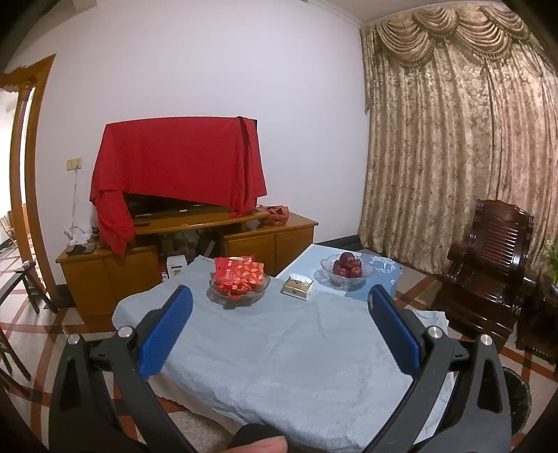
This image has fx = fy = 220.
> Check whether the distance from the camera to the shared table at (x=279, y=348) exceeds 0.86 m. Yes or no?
no
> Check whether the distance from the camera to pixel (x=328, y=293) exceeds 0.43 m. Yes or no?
yes
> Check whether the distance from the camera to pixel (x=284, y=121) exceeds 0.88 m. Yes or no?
yes
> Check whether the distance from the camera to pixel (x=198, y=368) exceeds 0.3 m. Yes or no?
yes
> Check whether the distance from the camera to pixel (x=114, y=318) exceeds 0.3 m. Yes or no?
yes
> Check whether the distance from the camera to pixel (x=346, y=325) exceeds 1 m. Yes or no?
no
